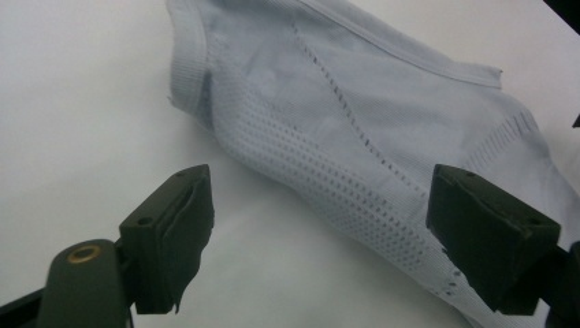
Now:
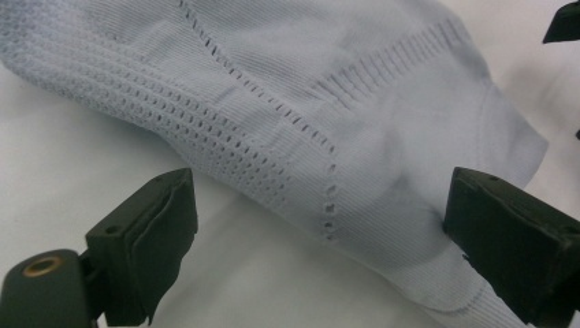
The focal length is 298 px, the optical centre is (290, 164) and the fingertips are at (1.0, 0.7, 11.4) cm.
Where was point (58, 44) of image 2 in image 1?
[256, 130]
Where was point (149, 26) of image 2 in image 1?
[320, 121]
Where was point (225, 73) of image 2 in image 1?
[378, 162]
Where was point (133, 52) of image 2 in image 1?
[310, 140]
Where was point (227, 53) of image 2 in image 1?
[379, 147]
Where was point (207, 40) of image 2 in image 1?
[361, 134]
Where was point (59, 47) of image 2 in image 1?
[257, 132]
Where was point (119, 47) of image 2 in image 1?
[299, 135]
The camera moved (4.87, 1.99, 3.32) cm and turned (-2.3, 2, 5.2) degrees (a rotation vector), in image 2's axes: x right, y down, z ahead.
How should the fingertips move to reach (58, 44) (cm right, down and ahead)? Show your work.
Same point in image 1: (256, 130)
Lens distortion: small
With the camera's turn undone = (256, 130) rotated by (2.3, -2, -5.2) degrees = (242, 121)
Parallax in x = 242 - 58 = 184 px
Pixels from centre = 242 - 290 = -48 px
Depth = (focal length × move right - pixels from centre × move ahead) / parallax = (298 × 4.87 - (-48) × 3.32) / 184 = (1451.26 - (-159.36)) / 184 = 1610.62 / 184 = 8.8 cm
Right of the camera = (x - centre x) × depth / focal length = (58 - 290) × 8.8 / 298 = -6.9 cm
Down from the camera = (y - centre y) × depth / focal length = (44 - 164) × 8.8 / 298 = -3.5 cm
Offset = (right, down, depth) - fingertips = (-6.9, -3.5, 8.8) - (1.0, 0.7, 11.4) = (-7.9, -4.2, -2.6) cm
Between the fingers? no
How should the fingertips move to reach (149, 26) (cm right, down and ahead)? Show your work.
Same point in image 1: (320, 121)
Lens distortion: small
With the camera's turn undone = (320, 121) rotated by (2.3, -2, -5.2) degrees = (305, 107)
Parallax in x = 305 - 149 = 156 px
Pixels from centre = 305 - 290 = 15 px
Depth = (focal length × move right - pixels from centre × move ahead) / parallax = (298 × 4.87 - 15 × 3.32) / 156 = (1451.26 - 49.8) / 156 = 1401.46 / 156 = 9.0 cm
Right of the camera = (x - centre x) × depth / focal length = (149 - 290) × 9.0 / 298 = -4.3 cm
Down from the camera = (y - centre y) × depth / focal length = (26 - 164) × 9.0 / 298 = -4.2 cm
Offset = (right, down, depth) - fingertips = (-4.3, -4.2, 9.0) - (1.0, 0.7, 11.4) = (-5.3, -4.9, -2.4) cm
Between the fingers? no
